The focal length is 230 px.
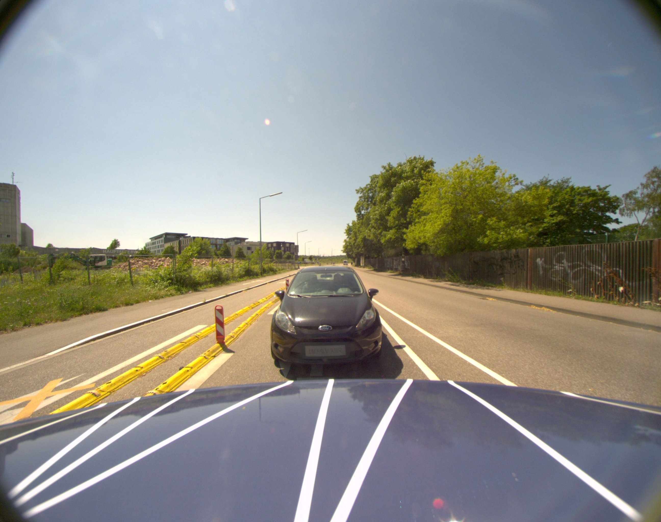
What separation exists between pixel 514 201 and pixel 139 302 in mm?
18801

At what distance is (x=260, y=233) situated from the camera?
79.8ft

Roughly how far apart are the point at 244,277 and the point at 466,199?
62.0ft

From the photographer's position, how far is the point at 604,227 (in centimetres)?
4529

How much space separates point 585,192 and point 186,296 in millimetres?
65277

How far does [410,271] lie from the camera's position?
78.9 feet

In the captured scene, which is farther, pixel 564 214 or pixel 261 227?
pixel 564 214

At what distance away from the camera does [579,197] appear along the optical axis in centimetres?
4281

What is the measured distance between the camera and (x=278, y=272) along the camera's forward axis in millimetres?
31883

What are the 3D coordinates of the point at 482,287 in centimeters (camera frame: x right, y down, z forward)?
(864, 138, 1330)

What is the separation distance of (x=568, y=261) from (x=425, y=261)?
11677 mm

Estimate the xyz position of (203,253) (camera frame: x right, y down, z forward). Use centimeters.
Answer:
(-3479, -257, 6283)

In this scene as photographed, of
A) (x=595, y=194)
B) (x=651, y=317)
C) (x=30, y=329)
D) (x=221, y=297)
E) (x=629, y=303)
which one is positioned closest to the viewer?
(x=30, y=329)

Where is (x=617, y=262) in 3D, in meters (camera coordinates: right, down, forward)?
(9.55, -0.04, 7.77)

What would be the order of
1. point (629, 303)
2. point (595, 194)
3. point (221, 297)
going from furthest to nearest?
point (595, 194) > point (221, 297) > point (629, 303)

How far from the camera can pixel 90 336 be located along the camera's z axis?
5.46m

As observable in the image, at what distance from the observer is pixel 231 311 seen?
318 inches

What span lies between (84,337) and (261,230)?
19826mm

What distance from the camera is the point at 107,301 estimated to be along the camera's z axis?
9406 mm

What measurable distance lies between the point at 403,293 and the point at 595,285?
6.98 m

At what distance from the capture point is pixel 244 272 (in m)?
21.1

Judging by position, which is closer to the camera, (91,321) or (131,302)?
(91,321)

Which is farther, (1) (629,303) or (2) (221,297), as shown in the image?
(2) (221,297)
